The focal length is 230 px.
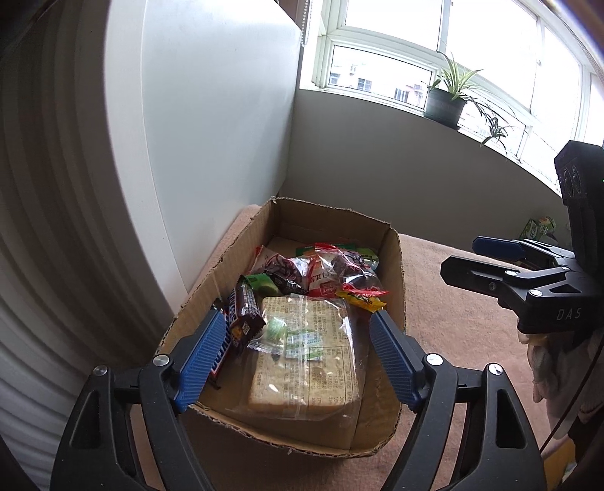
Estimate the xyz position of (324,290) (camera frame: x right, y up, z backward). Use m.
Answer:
(0.029, -0.043, -0.246)

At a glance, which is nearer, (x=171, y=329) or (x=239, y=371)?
(x=171, y=329)

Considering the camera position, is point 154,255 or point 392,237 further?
point 392,237

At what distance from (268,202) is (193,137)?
0.126 m

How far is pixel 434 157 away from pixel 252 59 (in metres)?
0.652

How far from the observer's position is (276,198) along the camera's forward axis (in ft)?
0.982

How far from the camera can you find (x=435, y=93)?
523mm

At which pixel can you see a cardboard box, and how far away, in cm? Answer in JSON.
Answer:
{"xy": [393, 272], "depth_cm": 23.8}

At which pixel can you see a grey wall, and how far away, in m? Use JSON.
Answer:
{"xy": [415, 170], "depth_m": 0.686}

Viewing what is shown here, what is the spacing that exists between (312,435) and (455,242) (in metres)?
0.963

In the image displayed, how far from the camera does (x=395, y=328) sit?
0.092 m

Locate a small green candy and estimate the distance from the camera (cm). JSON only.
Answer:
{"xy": [276, 327], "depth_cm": 18.5}

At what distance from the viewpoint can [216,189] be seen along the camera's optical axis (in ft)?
0.944

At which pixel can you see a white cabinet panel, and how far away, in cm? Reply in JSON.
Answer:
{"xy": [211, 151], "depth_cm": 24.9}

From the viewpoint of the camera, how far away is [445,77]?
0.509 m

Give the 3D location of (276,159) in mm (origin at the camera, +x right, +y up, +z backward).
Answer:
(-58, 246, -594)

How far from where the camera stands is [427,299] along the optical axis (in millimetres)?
271

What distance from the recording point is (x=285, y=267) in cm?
24.0

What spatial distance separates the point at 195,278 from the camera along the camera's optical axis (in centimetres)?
27.1

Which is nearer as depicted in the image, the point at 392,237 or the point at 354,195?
the point at 392,237

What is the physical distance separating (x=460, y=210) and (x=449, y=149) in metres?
0.255
